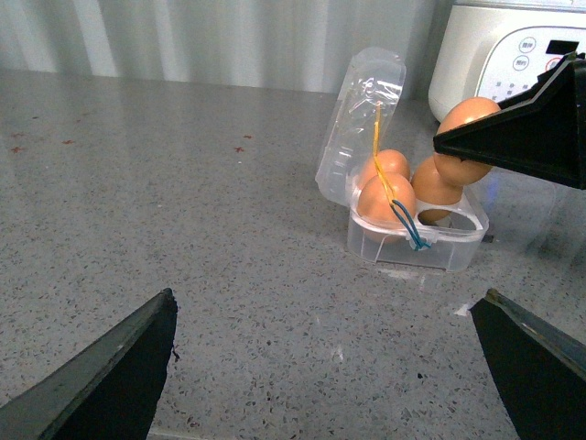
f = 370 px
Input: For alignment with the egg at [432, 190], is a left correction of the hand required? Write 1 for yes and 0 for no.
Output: 0
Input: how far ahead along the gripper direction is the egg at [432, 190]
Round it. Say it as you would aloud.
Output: nineteen centimetres
